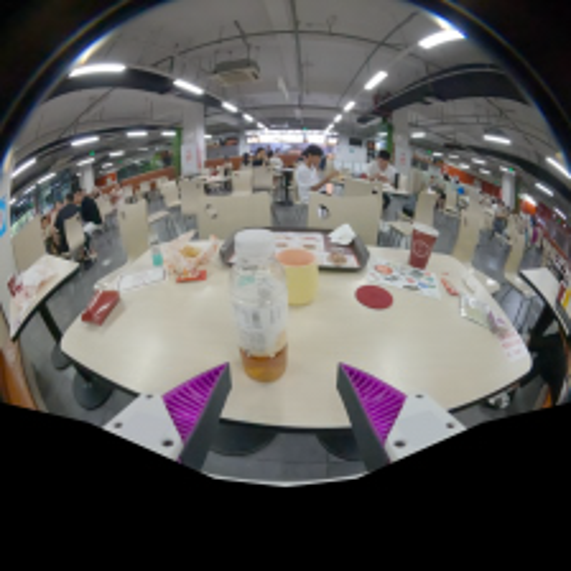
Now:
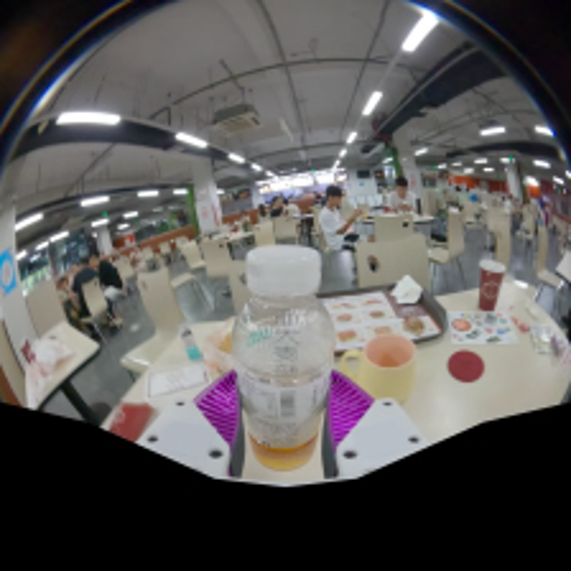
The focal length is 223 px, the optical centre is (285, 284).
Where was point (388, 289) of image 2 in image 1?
[327, 232]
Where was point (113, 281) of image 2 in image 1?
[93, 217]
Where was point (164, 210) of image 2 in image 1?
[149, 150]
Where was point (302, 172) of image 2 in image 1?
[293, 129]
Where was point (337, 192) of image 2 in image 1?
[317, 152]
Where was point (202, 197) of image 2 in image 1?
[189, 141]
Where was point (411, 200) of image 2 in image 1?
[390, 173]
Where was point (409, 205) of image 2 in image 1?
[387, 177]
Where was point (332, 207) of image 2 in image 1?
[310, 165]
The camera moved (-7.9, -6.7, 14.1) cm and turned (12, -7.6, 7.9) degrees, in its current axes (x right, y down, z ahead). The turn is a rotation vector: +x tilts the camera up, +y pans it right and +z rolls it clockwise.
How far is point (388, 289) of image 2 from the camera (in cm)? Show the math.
In image 1: (327, 232)
Lens distortion: too large to triangulate
Depth by eye ~ 65.7 cm
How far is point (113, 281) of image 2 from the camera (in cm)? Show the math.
In image 1: (93, 217)
Lens distortion: too large to triangulate
Depth by eye ~ 290.3 cm
